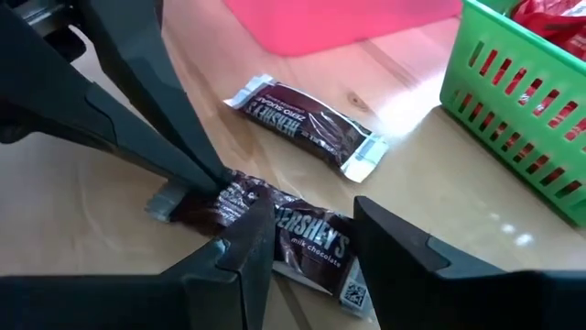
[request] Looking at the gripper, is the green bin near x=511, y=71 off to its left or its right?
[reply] right
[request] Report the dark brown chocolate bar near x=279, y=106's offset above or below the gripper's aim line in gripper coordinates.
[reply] The gripper should go 31 millimeters up.
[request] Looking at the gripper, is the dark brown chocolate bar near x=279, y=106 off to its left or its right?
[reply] left
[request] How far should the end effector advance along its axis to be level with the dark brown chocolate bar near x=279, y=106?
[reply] 47 millimeters or so.
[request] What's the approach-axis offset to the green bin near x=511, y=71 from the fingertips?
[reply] Roughly 31 millimeters ahead of the tips.
